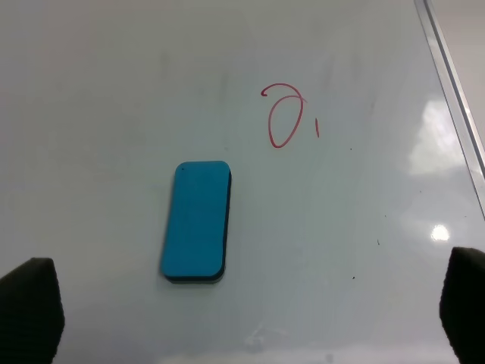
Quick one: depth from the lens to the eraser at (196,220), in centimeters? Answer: 39.4 cm or so.
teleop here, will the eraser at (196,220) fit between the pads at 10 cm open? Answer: yes
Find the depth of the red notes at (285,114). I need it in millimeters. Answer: The red notes at (285,114) sits about 462 mm away.
